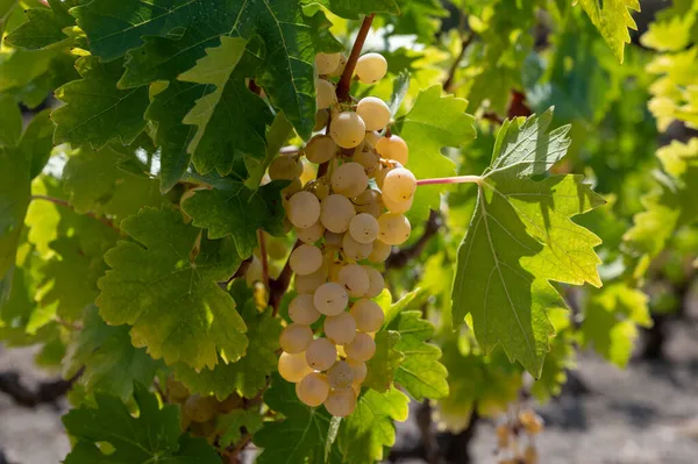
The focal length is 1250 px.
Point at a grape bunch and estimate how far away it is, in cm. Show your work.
Pixel: (342, 235)
Edges: (325, 406), (360, 57)
Apparent size = √((360 - 325)² + (406 - 57)²) = 351 px
True size ≈ 17.2 cm
Distance from the camera = focal length · true size / apparent size = 1250 · 17.2 / 351 = 61.3 cm
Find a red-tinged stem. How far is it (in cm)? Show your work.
Pixel: (354, 59)
Edges: (340, 100), (370, 14)
Apparent size = √((370 - 340)² + (100 - 14)²) = 91 px
True size ≈ 4.5 cm
Distance from the camera = focal length · true size / apparent size = 1250 · 4.5 / 91 = 61.8 cm
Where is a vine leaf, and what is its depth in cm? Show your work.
Pixel: (522, 243)
Edges: (508, 355), (546, 113)
Apparent size = √((546 - 508)² + (355 - 113)²) = 245 px
True size ≈ 12.3 cm
Distance from the camera = focal length · true size / apparent size = 1250 · 12.3 / 245 = 62.8 cm
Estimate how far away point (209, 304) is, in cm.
61.2
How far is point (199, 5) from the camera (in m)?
0.550
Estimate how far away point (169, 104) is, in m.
0.544
